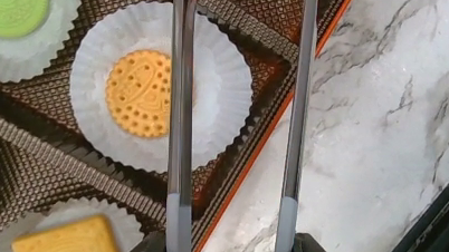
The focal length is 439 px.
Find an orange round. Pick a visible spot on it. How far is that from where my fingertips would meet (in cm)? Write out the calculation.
Where the fingertips would meet: pixel (231, 242), depth: about 14.9 cm
Orange round: pixel (137, 92), depth: about 24.2 cm
Forward = object depth - fingertip depth = 24.2 - 14.9 = 9.3 cm
Right of the fingertips: about -5.6 cm
Down from the fingertips: about -7.1 cm
Straight-line distance = sqrt(forward^2 + right^2 + down^2) = sqrt(9.3^2 + (-5.6)^2 + (-7.1)^2) = 13.0 cm
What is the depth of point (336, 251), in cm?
29.2
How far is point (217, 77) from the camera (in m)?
0.249
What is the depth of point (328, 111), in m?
0.270
